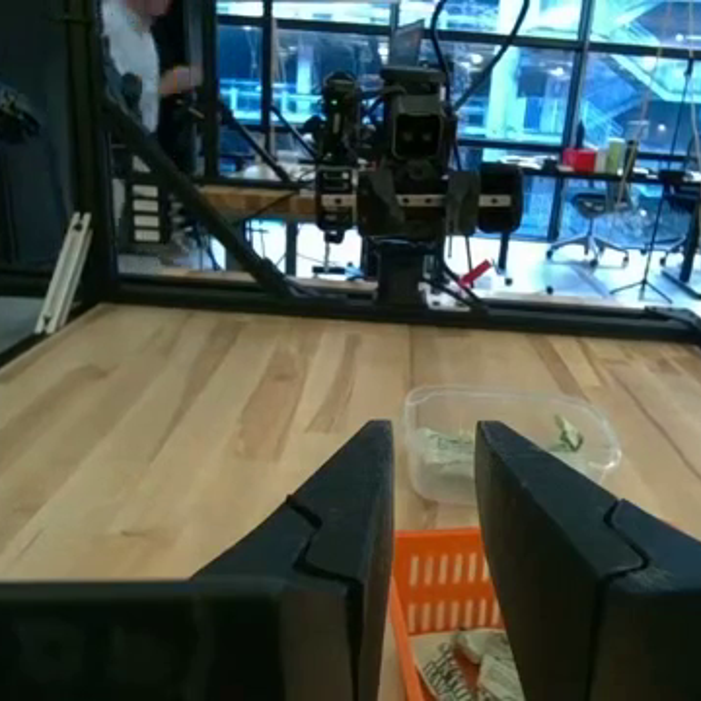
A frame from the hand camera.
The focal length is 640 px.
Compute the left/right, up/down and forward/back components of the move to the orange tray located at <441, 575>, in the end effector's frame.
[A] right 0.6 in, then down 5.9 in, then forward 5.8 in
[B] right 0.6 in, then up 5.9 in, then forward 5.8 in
[A] right 0.6 in, then down 5.9 in, then forward 5.8 in
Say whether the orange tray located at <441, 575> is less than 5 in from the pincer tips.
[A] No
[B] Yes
[A] No
